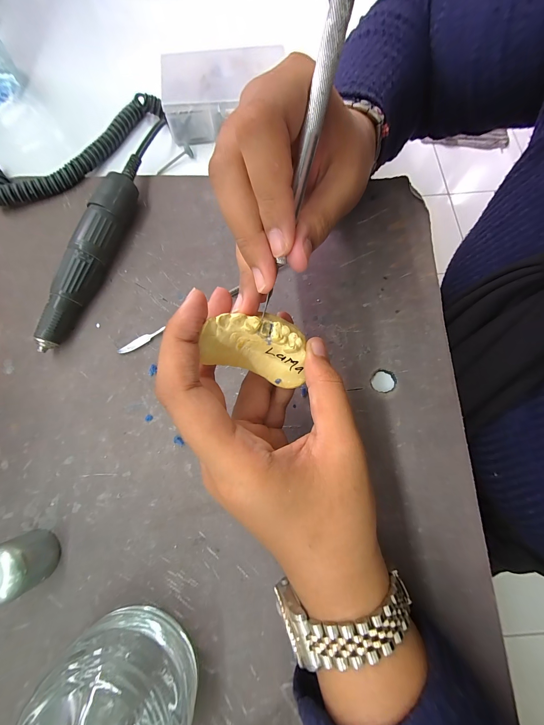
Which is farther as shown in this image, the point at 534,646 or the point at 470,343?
the point at 534,646

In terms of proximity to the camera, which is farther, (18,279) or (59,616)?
(18,279)

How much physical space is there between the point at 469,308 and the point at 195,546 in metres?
0.244

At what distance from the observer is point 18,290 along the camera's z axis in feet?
0.717

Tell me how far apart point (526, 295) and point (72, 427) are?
300 millimetres

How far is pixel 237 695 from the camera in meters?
0.150

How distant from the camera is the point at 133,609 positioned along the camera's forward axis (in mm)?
159

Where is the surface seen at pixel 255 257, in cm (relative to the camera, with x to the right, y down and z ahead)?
(-0.7, -4.5, 11.4)

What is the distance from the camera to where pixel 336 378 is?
0.127 metres

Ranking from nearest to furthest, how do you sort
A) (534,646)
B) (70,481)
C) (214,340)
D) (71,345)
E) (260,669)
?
(214,340) < (260,669) < (70,481) < (71,345) < (534,646)

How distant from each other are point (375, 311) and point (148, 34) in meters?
0.636

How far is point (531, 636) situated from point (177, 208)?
1.343m

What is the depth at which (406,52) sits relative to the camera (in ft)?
0.631

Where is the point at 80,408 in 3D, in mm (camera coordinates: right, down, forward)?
(-136, 33, 192)

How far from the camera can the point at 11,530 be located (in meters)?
0.171

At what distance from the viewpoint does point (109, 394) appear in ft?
0.638

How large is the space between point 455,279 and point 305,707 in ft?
0.906

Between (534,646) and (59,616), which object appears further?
(534,646)

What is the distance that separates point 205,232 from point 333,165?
0.451ft

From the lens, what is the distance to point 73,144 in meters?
0.620

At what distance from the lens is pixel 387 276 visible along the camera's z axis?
0.223 m

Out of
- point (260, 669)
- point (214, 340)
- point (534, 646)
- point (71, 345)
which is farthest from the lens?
point (534, 646)

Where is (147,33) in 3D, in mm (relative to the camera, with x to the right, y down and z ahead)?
(-210, -555, 454)
